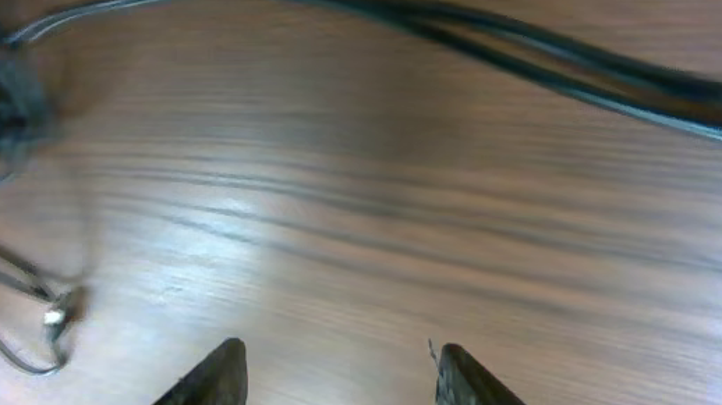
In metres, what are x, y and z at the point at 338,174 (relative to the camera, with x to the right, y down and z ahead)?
(-0.007, -0.008, 0.131)

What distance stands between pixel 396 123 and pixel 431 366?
8.1cm

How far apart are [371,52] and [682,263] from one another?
0.286 feet

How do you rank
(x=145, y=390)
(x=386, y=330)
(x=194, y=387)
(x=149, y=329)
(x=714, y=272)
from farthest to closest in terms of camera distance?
(x=145, y=390) > (x=149, y=329) > (x=386, y=330) > (x=714, y=272) > (x=194, y=387)

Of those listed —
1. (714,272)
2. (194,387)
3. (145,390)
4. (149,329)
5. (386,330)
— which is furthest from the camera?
(145,390)

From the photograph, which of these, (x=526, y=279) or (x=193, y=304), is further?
(x=193, y=304)

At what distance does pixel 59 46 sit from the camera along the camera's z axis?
15.6 centimetres

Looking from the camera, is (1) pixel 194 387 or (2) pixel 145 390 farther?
(2) pixel 145 390

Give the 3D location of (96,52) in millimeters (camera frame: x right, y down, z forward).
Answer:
(-90, -51, 150)

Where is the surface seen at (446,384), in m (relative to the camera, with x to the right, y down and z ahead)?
(0.016, 0.035, 0.087)

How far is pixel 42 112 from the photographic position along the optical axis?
0.176 m

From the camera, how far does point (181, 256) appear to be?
0.177 m

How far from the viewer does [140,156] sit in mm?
163

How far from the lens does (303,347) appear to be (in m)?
0.170

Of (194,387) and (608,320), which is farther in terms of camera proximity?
(608,320)

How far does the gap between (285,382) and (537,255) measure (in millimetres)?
117

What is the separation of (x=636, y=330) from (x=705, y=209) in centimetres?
3.5

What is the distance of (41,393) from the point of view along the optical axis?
0.306m

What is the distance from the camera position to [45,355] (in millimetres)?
275

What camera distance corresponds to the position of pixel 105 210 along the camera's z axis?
0.186 m

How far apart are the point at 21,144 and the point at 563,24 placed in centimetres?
21.4

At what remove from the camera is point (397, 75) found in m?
0.112

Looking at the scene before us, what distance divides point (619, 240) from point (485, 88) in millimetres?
47
